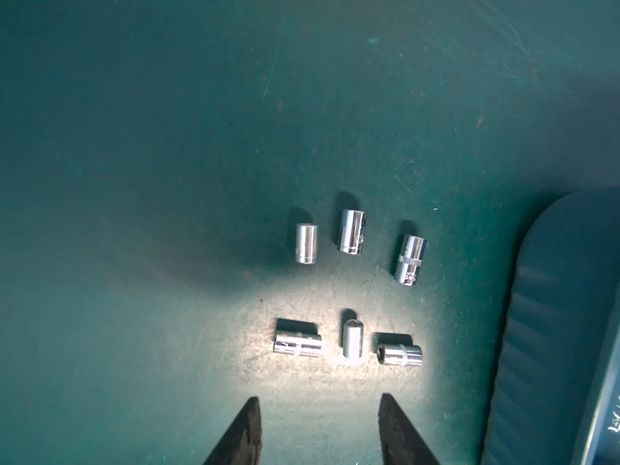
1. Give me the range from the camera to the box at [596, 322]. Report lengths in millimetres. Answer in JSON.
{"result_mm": 101}
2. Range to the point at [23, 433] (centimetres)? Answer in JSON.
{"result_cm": 13.7}
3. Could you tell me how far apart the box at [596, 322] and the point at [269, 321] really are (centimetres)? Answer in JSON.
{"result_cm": 14.7}
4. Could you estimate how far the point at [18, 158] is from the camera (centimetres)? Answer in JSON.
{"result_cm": 11.7}
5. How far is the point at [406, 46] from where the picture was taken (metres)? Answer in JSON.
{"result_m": 0.128}
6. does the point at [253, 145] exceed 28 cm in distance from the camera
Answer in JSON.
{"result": false}
